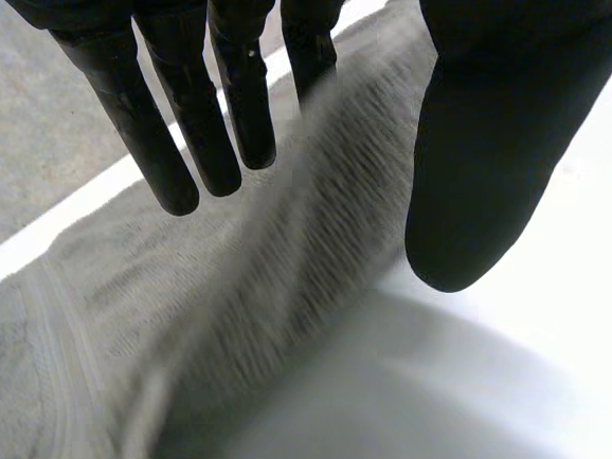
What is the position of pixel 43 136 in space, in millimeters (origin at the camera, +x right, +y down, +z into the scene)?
(-363, -128, 579)

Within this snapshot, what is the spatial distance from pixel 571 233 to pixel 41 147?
0.634 m

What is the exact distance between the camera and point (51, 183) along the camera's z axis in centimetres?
59.3

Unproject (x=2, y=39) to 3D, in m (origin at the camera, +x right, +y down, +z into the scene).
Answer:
(-0.386, -0.242, 0.536)

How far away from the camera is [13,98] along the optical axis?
21.72 inches

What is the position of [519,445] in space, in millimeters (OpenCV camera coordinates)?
(104, 106, 197)

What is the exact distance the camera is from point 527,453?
7.64 inches

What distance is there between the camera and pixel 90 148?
61.5 cm

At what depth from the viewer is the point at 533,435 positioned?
0.199 m

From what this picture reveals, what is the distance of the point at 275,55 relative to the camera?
729 mm

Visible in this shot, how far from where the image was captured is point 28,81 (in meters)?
0.558

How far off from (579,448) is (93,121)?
0.663m

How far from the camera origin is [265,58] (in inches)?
29.21

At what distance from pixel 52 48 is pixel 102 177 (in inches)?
7.09

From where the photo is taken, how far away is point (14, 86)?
550 millimetres
